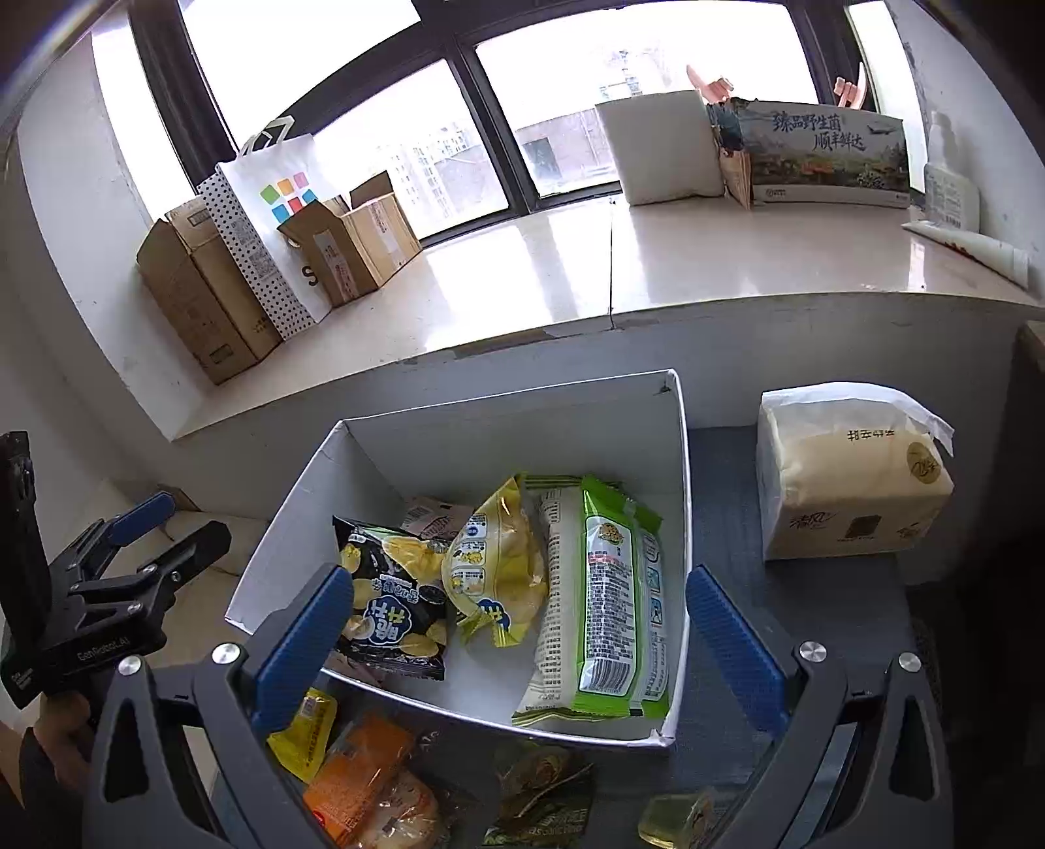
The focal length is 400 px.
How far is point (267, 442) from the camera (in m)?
0.524
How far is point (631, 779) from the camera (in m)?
0.171
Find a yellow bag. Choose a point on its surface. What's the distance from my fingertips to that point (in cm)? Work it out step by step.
Where the fingertips would meet: at (518, 562), depth ≈ 12.9 cm
Yellow bag: at (495, 578), depth ≈ 23.7 cm
Ahead = object depth - fingertip depth = 23.7 - 12.9 = 10.8 cm
Right of the fingertips ≈ -1.3 cm
Down from the fingertips ≈ 4.1 cm
Total distance = sqrt(ahead^2 + right^2 + down^2) = sqrt(10.8^2 + (-1.3)^2 + 4.1^2) = 11.6 cm
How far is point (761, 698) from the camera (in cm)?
6.1
